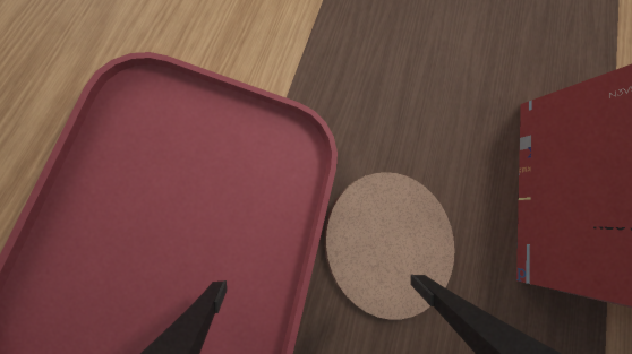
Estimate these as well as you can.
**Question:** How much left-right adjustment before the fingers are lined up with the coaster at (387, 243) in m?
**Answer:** About 0.052 m right, I think.

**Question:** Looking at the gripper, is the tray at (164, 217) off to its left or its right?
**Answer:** Hmm, left.

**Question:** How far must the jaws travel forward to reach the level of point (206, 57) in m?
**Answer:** Around 0.050 m to go.

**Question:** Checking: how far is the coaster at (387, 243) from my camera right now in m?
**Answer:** The depth is 0.202 m.

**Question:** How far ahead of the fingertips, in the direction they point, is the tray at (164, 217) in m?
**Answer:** Roughly 0.019 m.

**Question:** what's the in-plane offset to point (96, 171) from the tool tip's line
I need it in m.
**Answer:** That's 0.128 m left and 0.058 m up.

